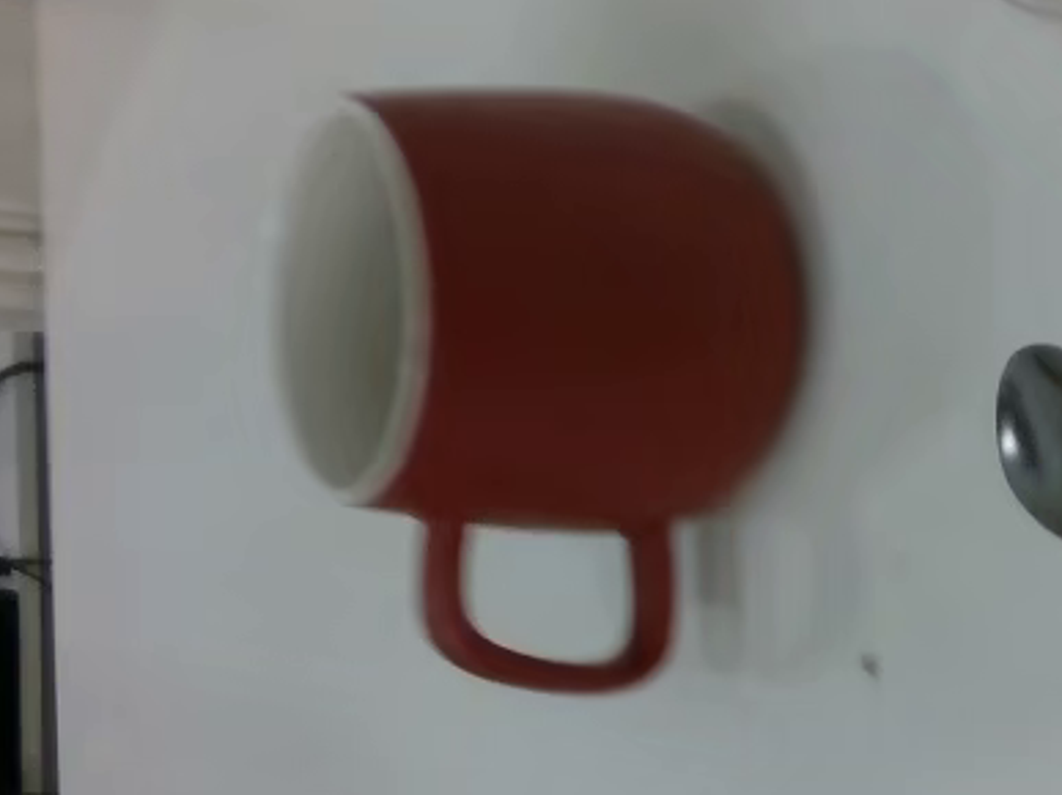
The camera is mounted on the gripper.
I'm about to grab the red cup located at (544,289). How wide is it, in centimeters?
roughly 10.9 cm
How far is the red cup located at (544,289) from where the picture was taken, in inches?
Its depth is about 12.2 in.
